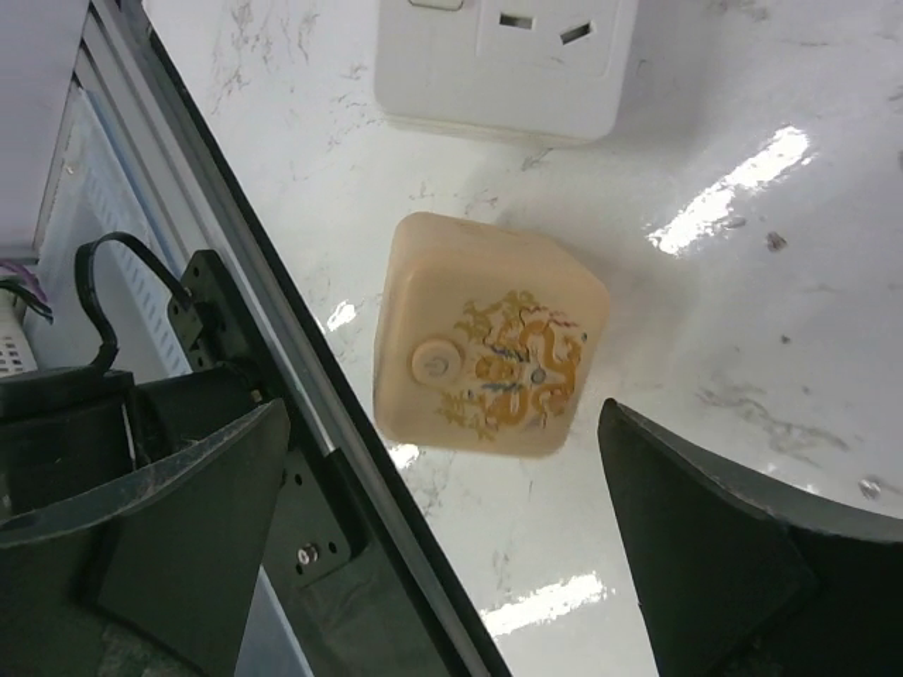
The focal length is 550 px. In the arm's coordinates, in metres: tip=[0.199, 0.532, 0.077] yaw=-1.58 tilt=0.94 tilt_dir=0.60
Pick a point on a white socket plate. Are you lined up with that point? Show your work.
White socket plate: pixel (494, 64)
Where the gripper would land if it went straight down: (441, 416)
Gap right in the picture ~ 0.017 m
Gap up in the picture ~ 0.086 m
Picture right, in the arm's axes = (cos(yaw), sin(yaw)) = (cos(-1.58), sin(-1.58)) = (-0.009, -1.000)
Picture up, in the arm's axes = (-sin(yaw), cos(yaw)) = (1.000, -0.009)
Move = gap right * picture right + gap up * picture up = 0.017 * (-0.009, -1.000) + 0.086 * (1.000, -0.009) = (0.086, -0.018) m
New position = tip + move = (0.199, 0.532) + (0.086, -0.018) = (0.285, 0.514) m
Distance to move = sqrt(0.086**2 + (-0.018)**2) = 0.088 m
Lined up (within 0.02 m)? 0.088 >= 0.02, so no
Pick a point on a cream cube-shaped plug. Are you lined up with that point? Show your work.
Cream cube-shaped plug: pixel (487, 337)
Where the gripper would land if it went straight down: (441, 416)
Gap right in the picture ~ 0.012 m
Gap up in the picture ~ 0.022 m
Picture right, in the arm's axes = (cos(yaw), sin(yaw)) = (cos(-1.58), sin(-1.58)) = (-0.009, -1.000)
Picture up, in the arm's axes = (-sin(yaw), cos(yaw)) = (1.000, -0.009)
Move = gap right * picture right + gap up * picture up = 0.012 * (-0.009, -1.000) + 0.022 * (1.000, -0.009) = (0.022, -0.012) m
New position = tip + move = (0.199, 0.532) + (0.022, -0.012) = (0.221, 0.520) m
Distance to move = sqrt(0.022**2 + (-0.012)**2) = 0.025 m
Lined up (within 0.02 m)? 0.025 >= 0.02, so no
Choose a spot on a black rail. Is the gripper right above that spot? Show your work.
Black rail: pixel (404, 547)
Where the gripper would land if it went straight down: (441, 416)
Gap right in the picture ~ -0.086 m
Gap up in the picture ~ -0.100 m
Picture right, in the arm's axes = (cos(yaw), sin(yaw)) = (cos(-1.58), sin(-1.58)) = (-0.009, -1.000)
Picture up, in the arm's axes = (-sin(yaw), cos(yaw)) = (1.000, -0.009)
Move = gap right * picture right + gap up * picture up = -0.086 * (-0.009, -1.000) + (-0.100) * (1.000, -0.009) = (-0.099, 0.087) m
New position = tip + move = (0.199, 0.532) + (-0.099, 0.087) = (0.100, 0.619) m
Distance to move = sqrt((-0.099)**2 + 0.087**2) = 0.132 m
Lined up (within 0.02 m)? 0.132 >= 0.02, so no
